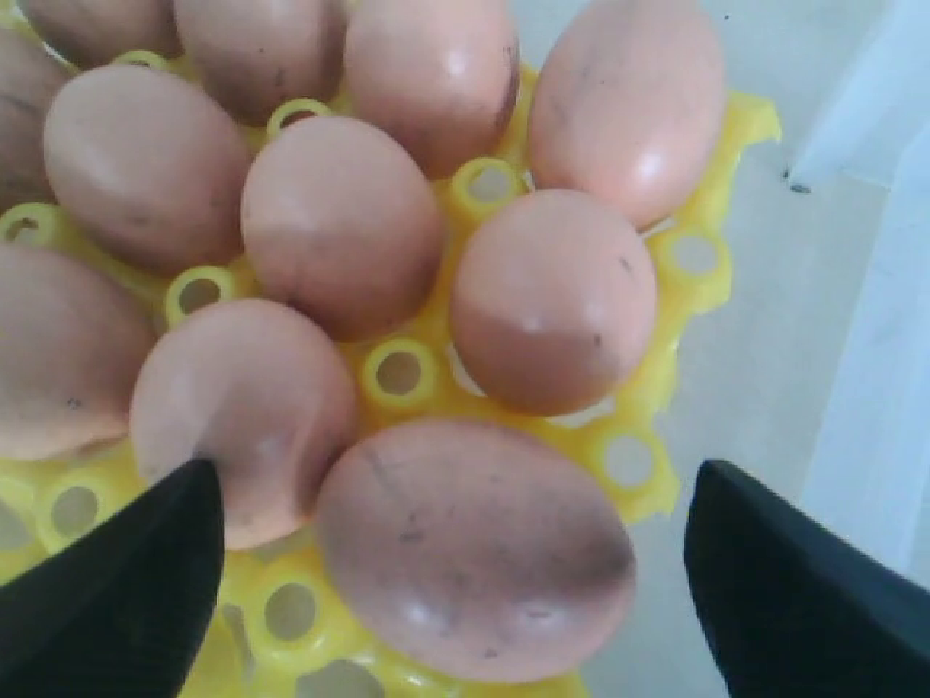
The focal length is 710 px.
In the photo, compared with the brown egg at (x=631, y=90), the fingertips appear lower.
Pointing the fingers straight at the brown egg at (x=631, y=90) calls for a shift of 1.4 in to the right and 2.5 in up.
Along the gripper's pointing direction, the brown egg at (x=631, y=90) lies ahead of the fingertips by 2.1 in.
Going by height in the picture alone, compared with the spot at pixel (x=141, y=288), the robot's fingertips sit lower.
